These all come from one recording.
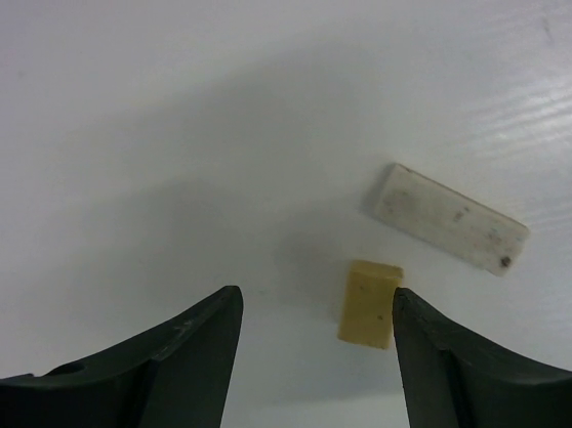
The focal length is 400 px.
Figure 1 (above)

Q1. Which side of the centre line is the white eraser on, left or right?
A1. Right

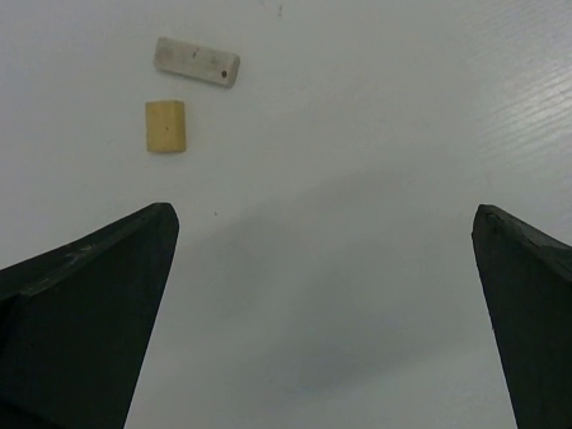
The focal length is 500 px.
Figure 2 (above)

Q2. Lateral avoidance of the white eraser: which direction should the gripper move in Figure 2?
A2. Right

